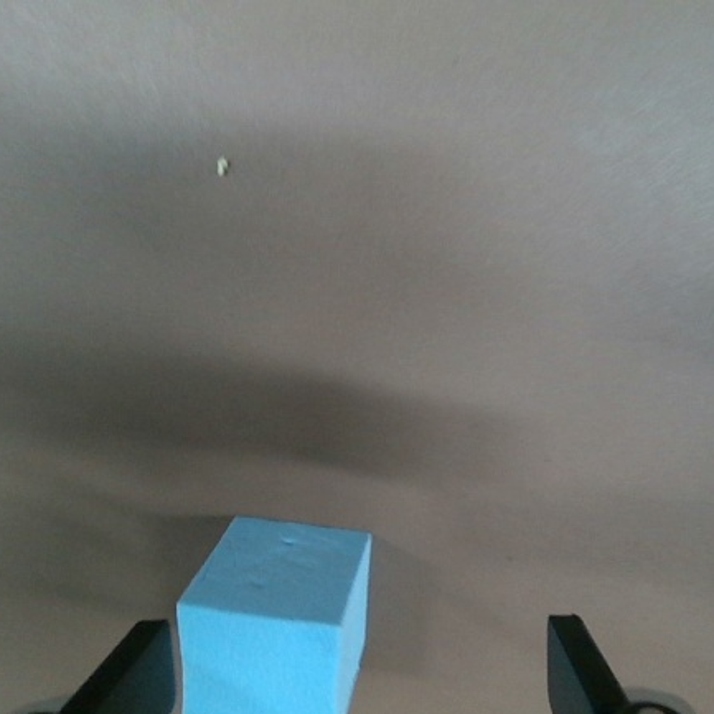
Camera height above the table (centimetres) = 23.1
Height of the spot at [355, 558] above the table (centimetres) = 2.0
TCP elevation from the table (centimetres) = 9.8
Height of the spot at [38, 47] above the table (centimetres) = 0.0
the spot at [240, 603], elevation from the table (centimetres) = 6.0
